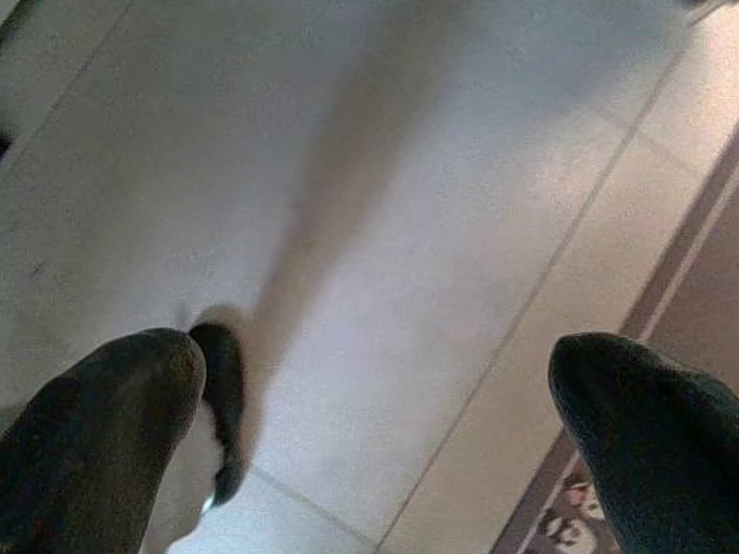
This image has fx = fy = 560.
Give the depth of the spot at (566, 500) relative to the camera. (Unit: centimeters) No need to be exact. 62cm
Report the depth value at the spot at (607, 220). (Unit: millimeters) 655mm
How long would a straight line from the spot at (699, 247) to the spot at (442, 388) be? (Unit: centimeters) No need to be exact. 34cm
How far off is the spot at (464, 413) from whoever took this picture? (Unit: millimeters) 639mm
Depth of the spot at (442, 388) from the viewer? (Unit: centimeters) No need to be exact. 64cm
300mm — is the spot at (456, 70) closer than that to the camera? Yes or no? no
